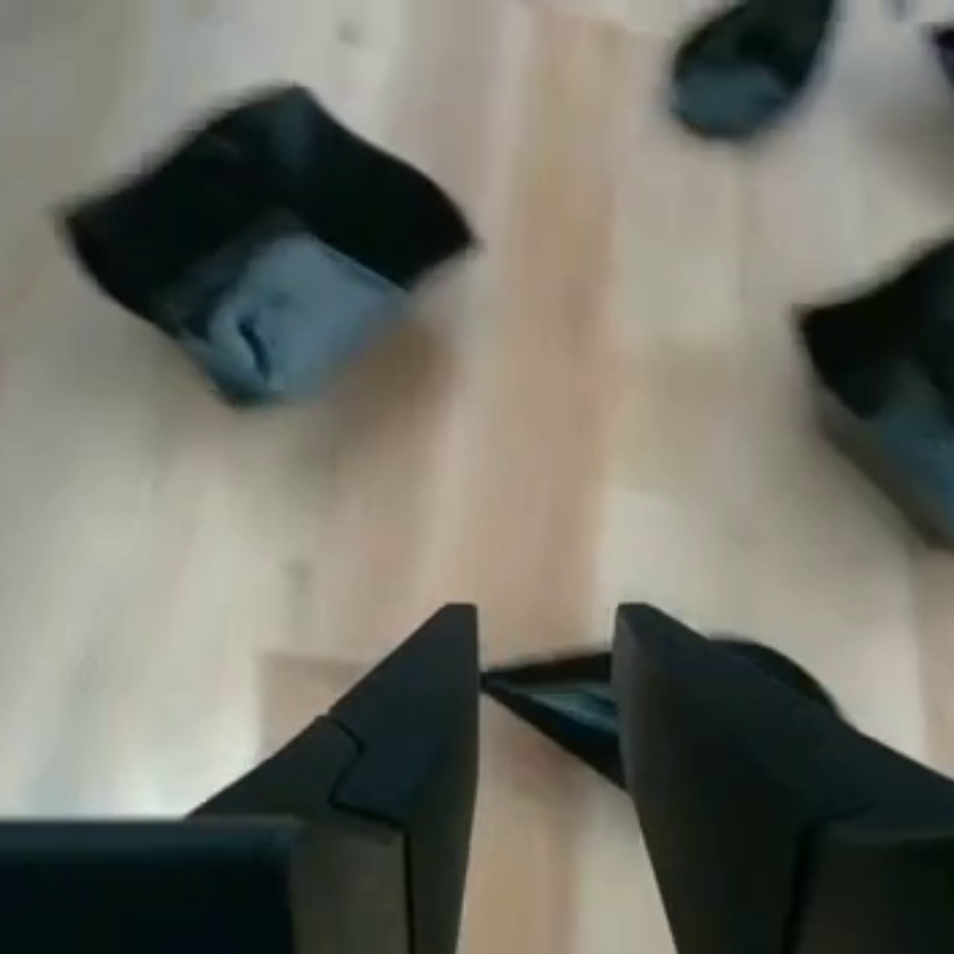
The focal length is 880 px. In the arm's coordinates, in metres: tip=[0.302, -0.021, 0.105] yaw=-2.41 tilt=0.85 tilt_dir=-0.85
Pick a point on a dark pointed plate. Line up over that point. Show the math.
Dark pointed plate: at (546, 708)
Going straight down, the gripper lands at: (509, 805)
Gap right in the picture ≈ 0.007 m
Gap up in the picture ≈ 0.019 m
Picture right, in the arm's axes = (cos(yaw), sin(yaw)) = (cos(-2.41), sin(-2.41)) = (-0.744, -0.668)
Picture up, in the arm's axes = (-sin(yaw), cos(yaw)) = (0.668, -0.744)
Move = gap right × picture right + gap up × picture up = 0.007 × (-0.744, -0.668) + 0.019 × (0.668, -0.744) = (0.007, -0.019) m
New position = tip + move = (0.302, -0.021) + (0.007, -0.019) = (0.309, -0.040) m
Distance to move = √(0.007² + (-0.019)²) = 0.02025 m
Lined up before the move (within 0.02 m)? 0.02025 ≥ 0.02, so no
